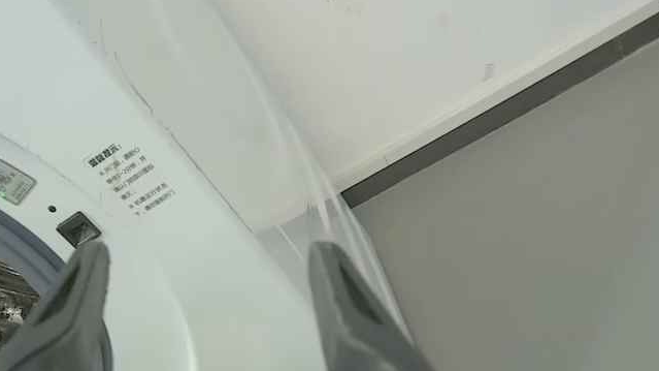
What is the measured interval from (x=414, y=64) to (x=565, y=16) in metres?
0.232

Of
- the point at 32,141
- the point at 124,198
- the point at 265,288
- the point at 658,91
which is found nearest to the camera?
the point at 32,141

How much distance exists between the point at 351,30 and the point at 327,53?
49mm

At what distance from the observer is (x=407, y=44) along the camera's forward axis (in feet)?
2.926

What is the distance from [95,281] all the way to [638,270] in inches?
27.61

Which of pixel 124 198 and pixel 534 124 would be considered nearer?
pixel 124 198

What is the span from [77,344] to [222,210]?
0.222 metres

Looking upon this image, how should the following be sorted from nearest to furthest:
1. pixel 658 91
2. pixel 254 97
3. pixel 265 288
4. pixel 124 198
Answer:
pixel 124 198 < pixel 265 288 < pixel 254 97 < pixel 658 91

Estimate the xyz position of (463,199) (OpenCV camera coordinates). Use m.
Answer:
(0.210, 0.025, 0.900)

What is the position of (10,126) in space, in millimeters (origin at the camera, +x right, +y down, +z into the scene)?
(-171, -34, 247)

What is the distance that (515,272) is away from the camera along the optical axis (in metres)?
0.744

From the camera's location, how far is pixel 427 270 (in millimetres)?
824

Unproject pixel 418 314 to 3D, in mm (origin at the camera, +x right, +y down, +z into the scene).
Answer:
(124, 186, 768)

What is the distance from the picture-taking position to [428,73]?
3.032ft

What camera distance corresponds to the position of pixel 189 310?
13.02 inches

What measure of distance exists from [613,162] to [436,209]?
0.245m

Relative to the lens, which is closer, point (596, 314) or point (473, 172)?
point (596, 314)

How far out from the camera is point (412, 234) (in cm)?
90.1

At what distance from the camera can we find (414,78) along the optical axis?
92.4 cm

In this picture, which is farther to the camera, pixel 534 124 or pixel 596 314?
pixel 534 124

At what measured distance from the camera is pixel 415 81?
3.038ft

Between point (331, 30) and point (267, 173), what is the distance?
0.475m

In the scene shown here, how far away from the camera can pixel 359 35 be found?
87.2 centimetres
